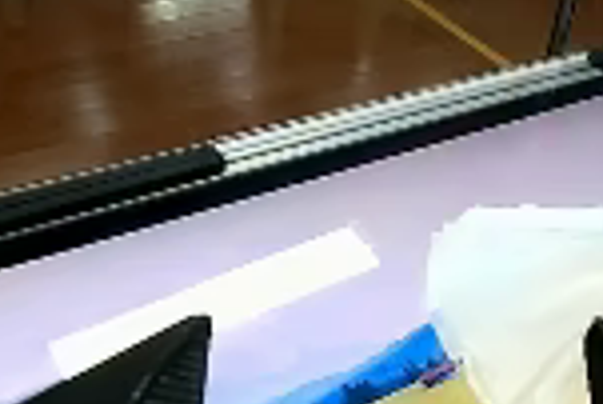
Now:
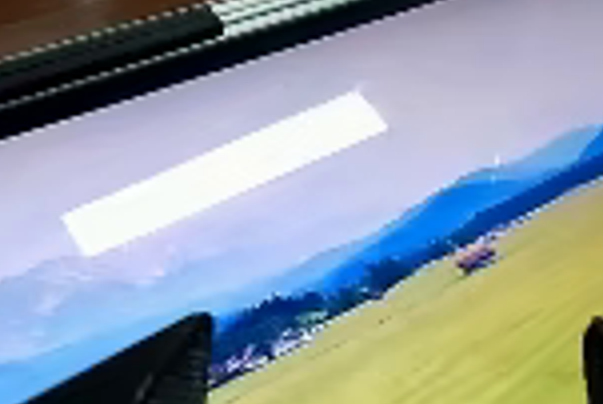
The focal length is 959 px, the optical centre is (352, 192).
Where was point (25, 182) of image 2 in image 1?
[24, 308]
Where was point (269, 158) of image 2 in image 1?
[262, 290]
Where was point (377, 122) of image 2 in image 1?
[369, 257]
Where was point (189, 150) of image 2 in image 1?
[185, 281]
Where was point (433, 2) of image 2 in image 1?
[427, 145]
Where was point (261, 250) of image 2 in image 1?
[250, 381]
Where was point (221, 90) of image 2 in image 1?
[219, 224]
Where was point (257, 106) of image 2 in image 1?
[253, 240]
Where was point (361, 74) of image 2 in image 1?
[356, 211]
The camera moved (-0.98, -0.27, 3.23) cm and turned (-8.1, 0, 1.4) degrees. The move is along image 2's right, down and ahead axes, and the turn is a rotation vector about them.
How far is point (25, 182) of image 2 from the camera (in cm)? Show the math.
Same point in image 1: (24, 308)
Lens distortion: small
With the camera's turn undone = (24, 308) rotated by (8.1, 0, -1.4) degrees = (28, 180)
Parallax in x = 28 - 25 = 3 px, too small to triangulate
Estimated depth ≈ 92.1 cm
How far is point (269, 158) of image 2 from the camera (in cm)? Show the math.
Same point in image 1: (262, 290)
Lens distortion: small
With the camera's turn undone = (262, 290) rotated by (8.1, 0, -1.4) degrees = (263, 156)
Parallax in x = 263 - 269 = -6 px, too small to triangulate
Estimated depth ≈ 95.1 cm
